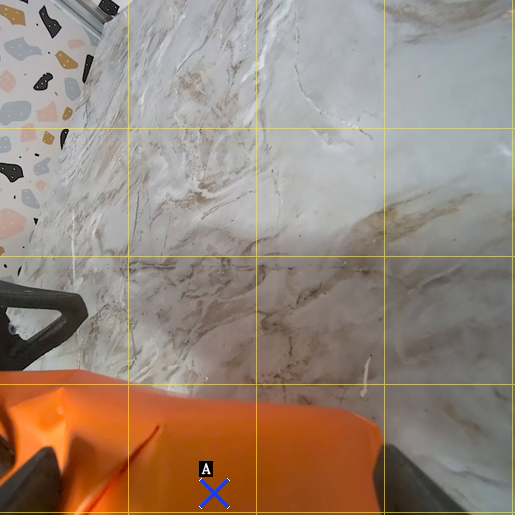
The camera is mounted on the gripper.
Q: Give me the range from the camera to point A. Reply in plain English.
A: The camera is separated from point A by 8.4 cm.
